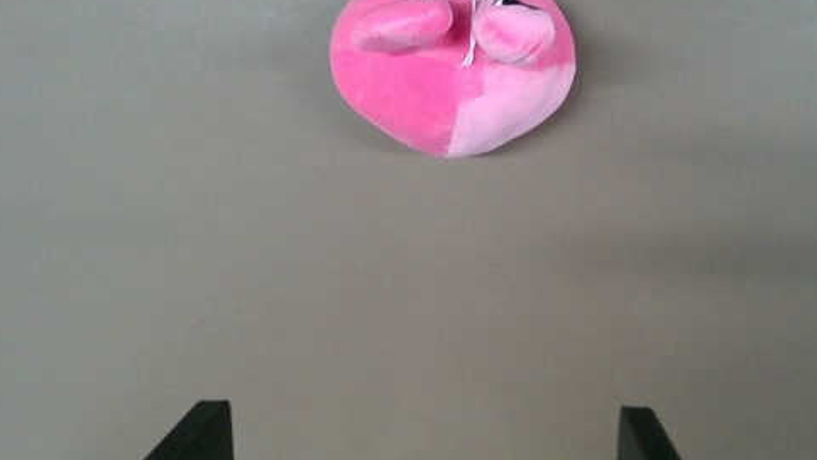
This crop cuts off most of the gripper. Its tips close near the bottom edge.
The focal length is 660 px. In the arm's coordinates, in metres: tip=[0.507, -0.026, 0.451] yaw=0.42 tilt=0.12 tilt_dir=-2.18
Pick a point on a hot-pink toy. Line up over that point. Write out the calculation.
Hot-pink toy: pixel (452, 53)
Going straight down, the gripper lands at: (504, 198)
Gap right in the picture ≈ -0.025 m
Gap up in the picture ≈ 0.116 m
Picture right, in the arm's axes = (cos(yaw), sin(yaw)) = (cos(0.42), sin(0.42)) = (0.913, 0.408)
Picture up, in the arm's axes = (-sin(yaw), cos(yaw)) = (-0.408, 0.913)
Move = gap right * picture right + gap up * picture up = -0.025 * (0.913, 0.408) + 0.116 * (-0.408, 0.913) = (-0.070, 0.096) m
Target = tip + move = (0.507, -0.026) + (-0.070, 0.096) = (0.437, 0.070) m
Distance to move = sqrt((-0.070)^2 + 0.096^2) = 0.119 m
Lined up before moving (within 0.02 m)? 0.119 >= 0.02, so no
